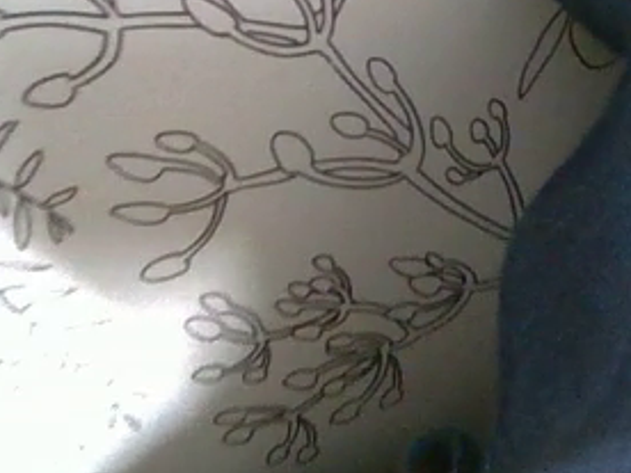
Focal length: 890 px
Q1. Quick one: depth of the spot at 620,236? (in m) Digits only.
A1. 0.112

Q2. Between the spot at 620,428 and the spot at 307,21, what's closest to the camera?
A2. spot at 307,21

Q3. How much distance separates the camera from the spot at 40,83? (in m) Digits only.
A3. 0.092

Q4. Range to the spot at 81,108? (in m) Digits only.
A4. 0.094

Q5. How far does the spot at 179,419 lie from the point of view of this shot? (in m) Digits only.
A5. 0.115

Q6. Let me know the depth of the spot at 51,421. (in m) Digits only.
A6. 0.110

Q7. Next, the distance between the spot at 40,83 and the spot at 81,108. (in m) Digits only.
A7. 0.005

